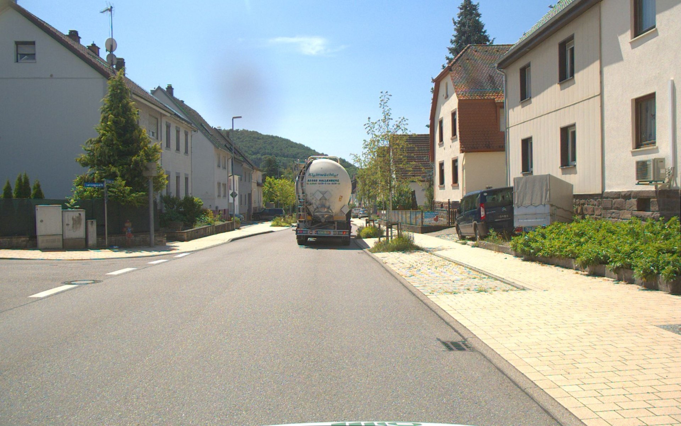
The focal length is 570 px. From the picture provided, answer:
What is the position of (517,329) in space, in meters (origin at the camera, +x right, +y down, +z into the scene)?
(2.15, 1.43, 7.19)

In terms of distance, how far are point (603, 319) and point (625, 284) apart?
3365mm

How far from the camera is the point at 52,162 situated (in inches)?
1072

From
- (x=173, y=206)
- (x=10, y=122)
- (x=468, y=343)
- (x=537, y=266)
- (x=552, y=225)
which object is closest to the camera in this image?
(x=468, y=343)

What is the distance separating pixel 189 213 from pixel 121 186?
1649 centimetres

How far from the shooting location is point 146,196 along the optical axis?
75.4 feet

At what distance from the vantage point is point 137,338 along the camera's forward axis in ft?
22.4

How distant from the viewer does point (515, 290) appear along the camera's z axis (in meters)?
10.2

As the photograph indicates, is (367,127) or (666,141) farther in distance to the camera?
(367,127)

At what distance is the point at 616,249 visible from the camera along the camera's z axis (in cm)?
1114

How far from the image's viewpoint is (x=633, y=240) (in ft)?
36.7

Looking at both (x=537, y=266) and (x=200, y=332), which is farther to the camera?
(x=537, y=266)

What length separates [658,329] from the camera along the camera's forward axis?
6795 mm

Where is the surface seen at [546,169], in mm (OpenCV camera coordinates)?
(7500, -1420, 21459)

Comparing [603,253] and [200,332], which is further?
[603,253]

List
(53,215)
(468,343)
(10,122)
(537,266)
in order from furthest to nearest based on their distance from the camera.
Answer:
(10,122) → (53,215) → (537,266) → (468,343)

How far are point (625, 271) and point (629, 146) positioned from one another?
6.25 meters

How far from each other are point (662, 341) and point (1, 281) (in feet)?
39.2

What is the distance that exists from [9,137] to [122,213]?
362 inches

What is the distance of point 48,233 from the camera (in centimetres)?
1975

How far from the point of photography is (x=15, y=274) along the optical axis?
13.1 meters

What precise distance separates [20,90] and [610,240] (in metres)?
26.4

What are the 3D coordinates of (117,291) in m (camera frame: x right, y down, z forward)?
(-4.20, 1.44, 10.56)
